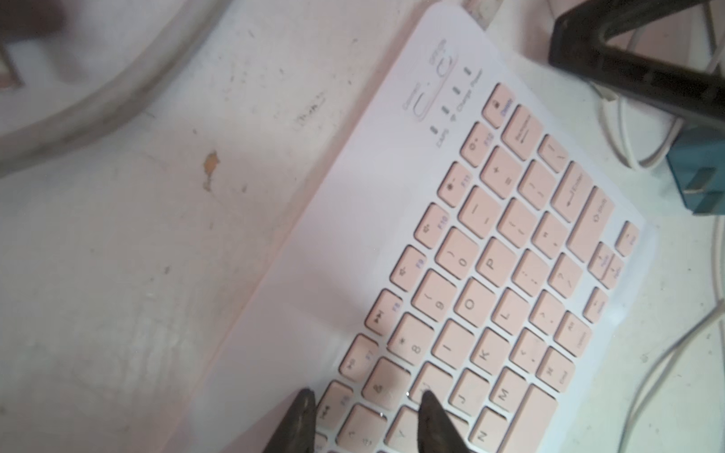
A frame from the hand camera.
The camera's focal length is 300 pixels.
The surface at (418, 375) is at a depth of 110 millimeters.
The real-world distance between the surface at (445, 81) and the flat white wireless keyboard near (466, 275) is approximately 68 millimeters.
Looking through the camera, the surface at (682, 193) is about 154 millimeters away.
